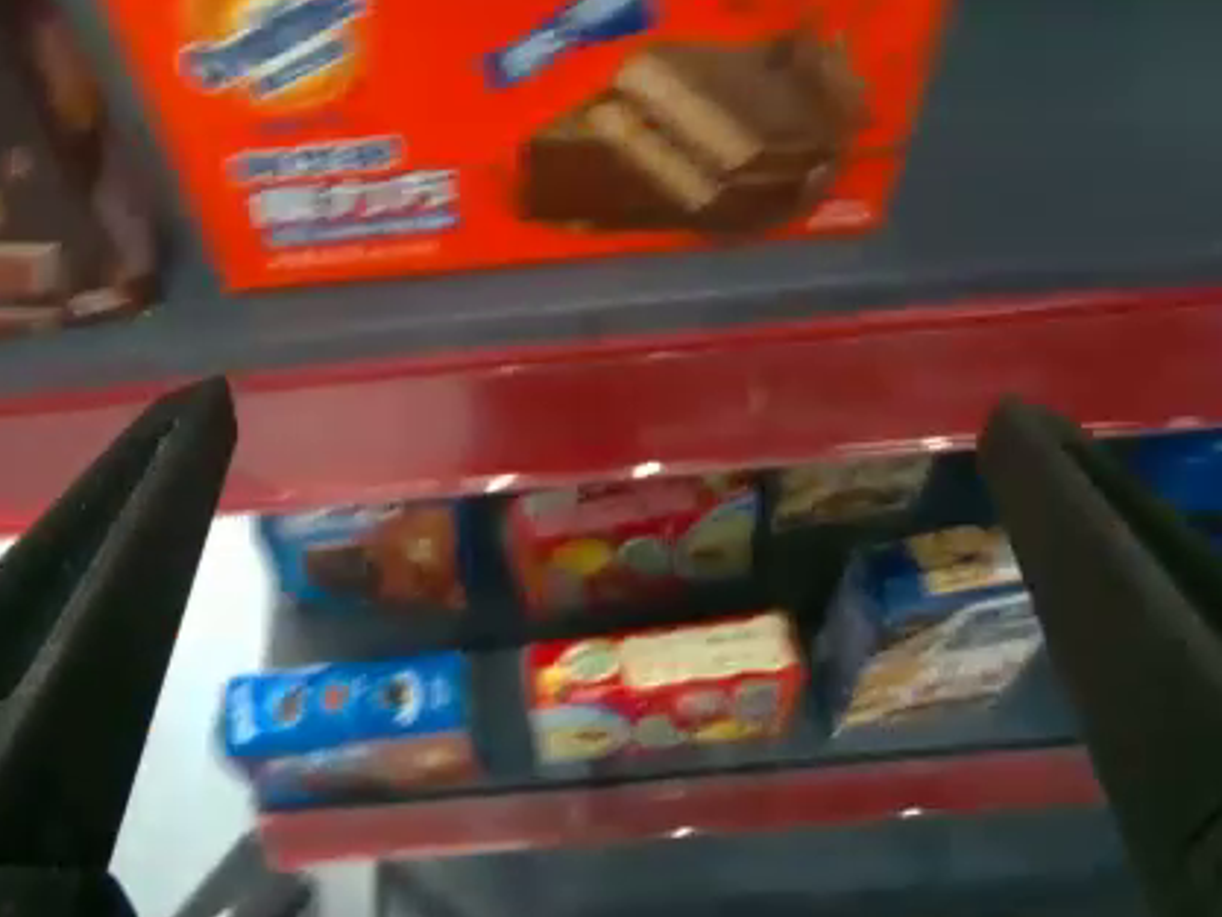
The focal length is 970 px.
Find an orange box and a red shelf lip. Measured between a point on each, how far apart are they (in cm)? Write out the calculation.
Orange box: pixel (449, 101), depth ≈ 15.1 cm
Red shelf lip: pixel (1030, 780), depth ≈ 47.1 cm
Offset in the image plane ≈ 32.9 cm
Depth offset = 47.1 - 15.1 = 32.0 cm
Distance = sqrt(offset in the image plane^2 + depth offset^2) = sqrt(32.9^2 + 32.0^2) = 45.9 cm
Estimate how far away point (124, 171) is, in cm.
17.1
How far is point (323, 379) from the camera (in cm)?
17.8
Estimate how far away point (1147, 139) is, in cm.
21.3
